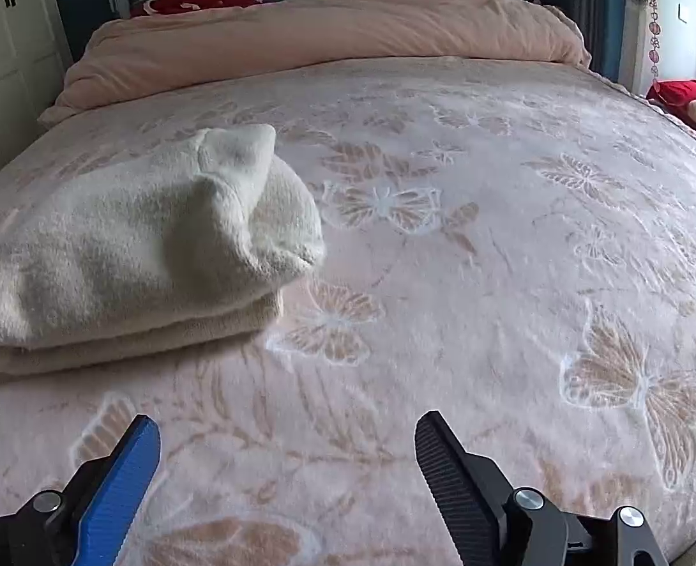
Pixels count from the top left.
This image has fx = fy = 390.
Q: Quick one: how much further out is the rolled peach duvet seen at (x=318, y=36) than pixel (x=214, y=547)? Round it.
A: Approximately 74 cm.
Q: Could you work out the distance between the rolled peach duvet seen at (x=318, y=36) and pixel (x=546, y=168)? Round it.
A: approx 74 cm
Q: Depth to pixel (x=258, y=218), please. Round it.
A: Approximately 25 cm.
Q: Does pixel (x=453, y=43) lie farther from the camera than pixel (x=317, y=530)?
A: Yes.
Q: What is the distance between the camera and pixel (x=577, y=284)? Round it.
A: Depth: 27 cm.
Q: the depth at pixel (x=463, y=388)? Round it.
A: About 22 cm from the camera.
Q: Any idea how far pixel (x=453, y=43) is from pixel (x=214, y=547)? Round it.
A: Looks like 127 cm.
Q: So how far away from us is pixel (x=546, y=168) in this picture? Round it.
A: The depth is 43 cm.
